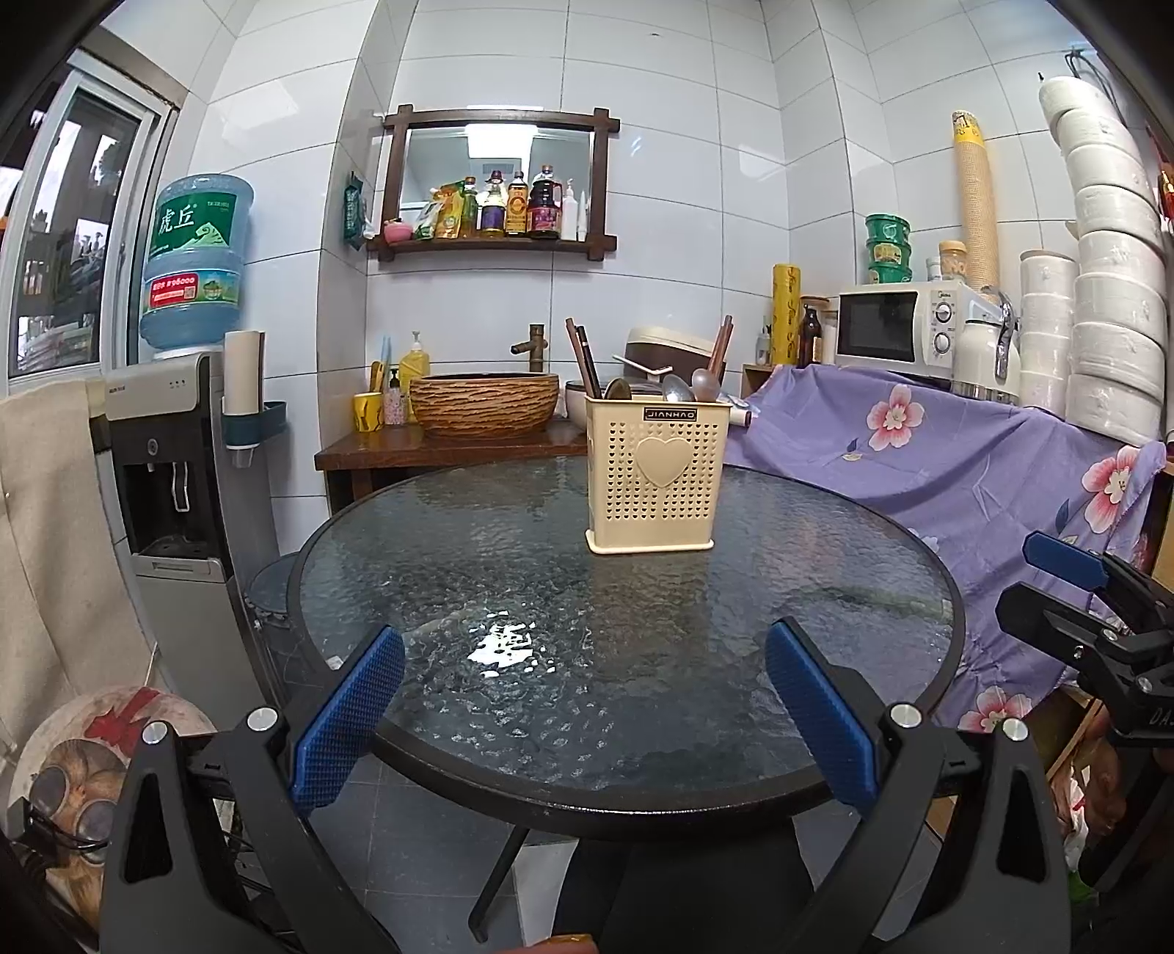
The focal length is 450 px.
if the fingers only open to 30 cm, is the cream perforated utensil holder located at x=654, y=455 narrow enough for them? True or false?
Answer:
true
Moving the microwave located at x=907, y=326 so it sits at the cream perforated utensil holder located at x=654, y=455: farther from the camera, or closer to the camera?
Answer:
closer
in terms of distance from the camera, is the purple flowered cloth located at x=923, y=475 farther or closer than the cream perforated utensil holder located at x=654, y=455?
Answer:
farther
Which horizontal direction does the woven basin located at x=462, y=405 take toward the microwave located at x=907, y=326 in this image, right or left?
Answer:
right
Is the woven basin located at x=462, y=405 more than 6.1 cm in width? True or false?
Answer:
true
In the photo, is the woven basin located at x=462, y=405 right or left of the purple flowered cloth located at x=923, y=475?
Answer:
left
The direction from the purple flowered cloth located at x=923, y=475 to the microwave located at x=907, y=326 in the image: down or up?
Answer:
up
